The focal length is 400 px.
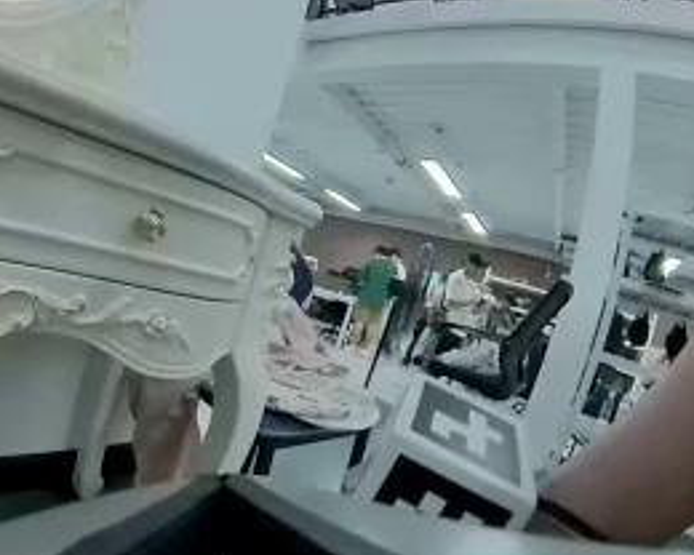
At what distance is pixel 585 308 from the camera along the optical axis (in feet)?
7.054

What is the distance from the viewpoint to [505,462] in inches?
6.41

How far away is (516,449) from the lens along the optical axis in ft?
0.577

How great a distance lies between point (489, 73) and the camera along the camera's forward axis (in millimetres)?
2780

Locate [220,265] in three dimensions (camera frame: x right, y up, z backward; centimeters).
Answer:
(-13.7, 1.3, -42.7)

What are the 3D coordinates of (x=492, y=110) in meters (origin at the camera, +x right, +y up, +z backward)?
(1.319, 1.423, -3.496)

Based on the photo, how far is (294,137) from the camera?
192.70 inches

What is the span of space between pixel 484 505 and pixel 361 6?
4.085m

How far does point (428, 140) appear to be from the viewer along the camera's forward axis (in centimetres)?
462.5

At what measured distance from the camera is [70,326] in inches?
11.72

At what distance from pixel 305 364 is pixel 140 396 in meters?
0.358

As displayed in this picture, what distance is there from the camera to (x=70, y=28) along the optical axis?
0.506 metres

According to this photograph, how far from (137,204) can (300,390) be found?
49.3 cm

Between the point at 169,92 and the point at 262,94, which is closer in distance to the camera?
the point at 169,92

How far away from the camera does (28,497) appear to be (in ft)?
2.041

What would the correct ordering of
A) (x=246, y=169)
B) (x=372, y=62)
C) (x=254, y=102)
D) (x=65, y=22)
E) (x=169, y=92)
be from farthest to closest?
(x=372, y=62) → (x=254, y=102) → (x=169, y=92) → (x=65, y=22) → (x=246, y=169)

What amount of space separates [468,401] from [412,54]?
10.545ft

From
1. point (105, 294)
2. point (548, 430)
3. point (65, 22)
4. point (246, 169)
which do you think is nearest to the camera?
point (105, 294)

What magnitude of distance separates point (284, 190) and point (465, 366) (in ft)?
5.787

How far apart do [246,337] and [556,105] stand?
132.79 inches

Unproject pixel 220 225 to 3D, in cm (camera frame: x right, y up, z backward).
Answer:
(-13.3, 5.7, -41.3)

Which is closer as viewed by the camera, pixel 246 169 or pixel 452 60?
pixel 246 169

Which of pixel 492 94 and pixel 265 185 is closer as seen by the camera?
pixel 265 185
